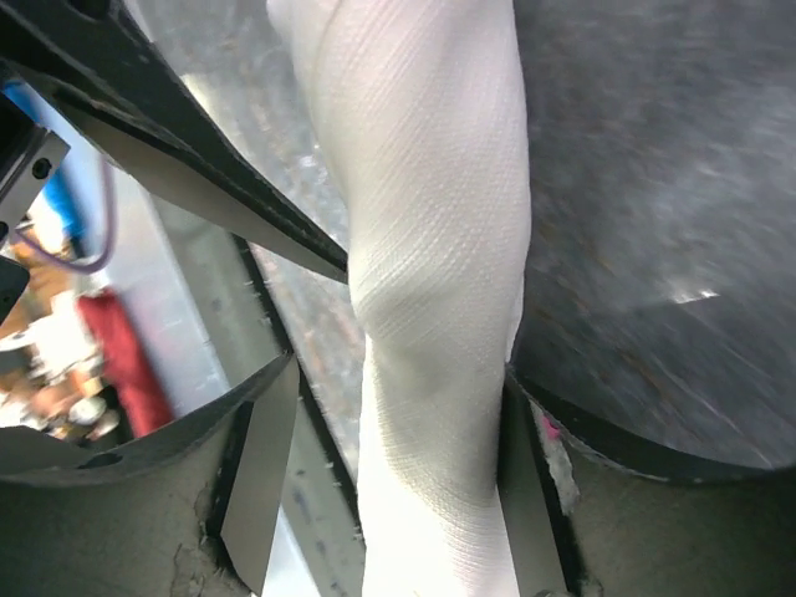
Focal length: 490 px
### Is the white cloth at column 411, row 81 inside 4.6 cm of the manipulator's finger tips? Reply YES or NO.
NO

